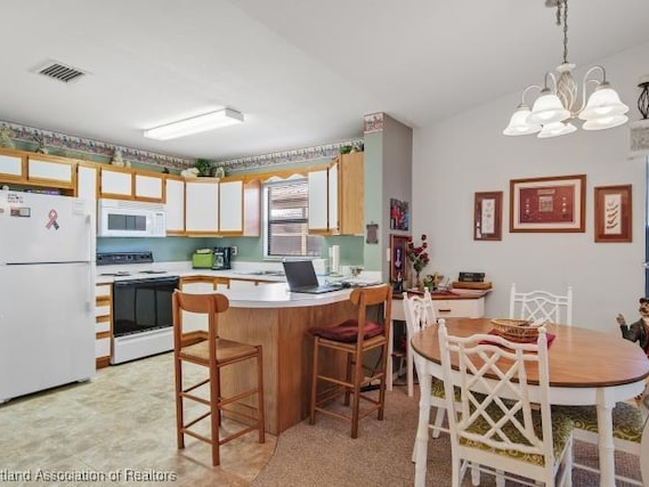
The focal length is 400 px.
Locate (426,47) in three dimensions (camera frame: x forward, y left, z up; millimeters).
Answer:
(2718, -692, 1334)

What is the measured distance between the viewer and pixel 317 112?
3.71m

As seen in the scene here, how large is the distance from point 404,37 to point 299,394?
252 cm

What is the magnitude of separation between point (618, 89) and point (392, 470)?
3.41 m

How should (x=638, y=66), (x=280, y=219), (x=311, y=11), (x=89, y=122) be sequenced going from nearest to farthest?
(x=311, y=11)
(x=638, y=66)
(x=89, y=122)
(x=280, y=219)

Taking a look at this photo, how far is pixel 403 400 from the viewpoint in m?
3.24

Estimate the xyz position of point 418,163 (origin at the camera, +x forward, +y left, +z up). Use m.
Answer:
(4.24, -0.99, 0.85)

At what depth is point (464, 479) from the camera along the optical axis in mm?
2224

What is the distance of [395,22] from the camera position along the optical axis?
7.95 feet

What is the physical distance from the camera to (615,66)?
10.7 feet

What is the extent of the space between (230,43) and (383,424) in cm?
273

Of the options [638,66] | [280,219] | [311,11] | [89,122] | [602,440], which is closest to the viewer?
[602,440]

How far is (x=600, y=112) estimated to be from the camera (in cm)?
194

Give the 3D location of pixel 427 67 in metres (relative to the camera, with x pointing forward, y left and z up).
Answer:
(3.00, -0.77, 1.32)

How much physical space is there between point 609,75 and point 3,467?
5.07m

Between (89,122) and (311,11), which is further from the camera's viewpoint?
(89,122)

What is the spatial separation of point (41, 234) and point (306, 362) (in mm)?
2468

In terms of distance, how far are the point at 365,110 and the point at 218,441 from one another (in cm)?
289

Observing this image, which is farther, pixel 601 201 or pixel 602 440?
pixel 601 201

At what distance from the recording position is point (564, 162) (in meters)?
3.48

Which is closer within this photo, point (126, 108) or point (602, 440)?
point (602, 440)

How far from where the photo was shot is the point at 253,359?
278 centimetres

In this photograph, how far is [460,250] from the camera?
4.02m
